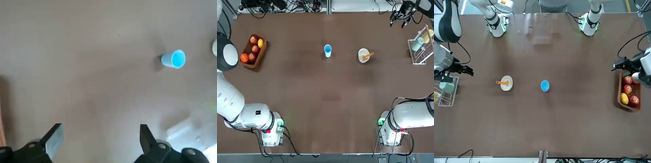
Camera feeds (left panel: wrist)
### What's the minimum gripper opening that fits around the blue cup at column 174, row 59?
Roughly 0.073 metres

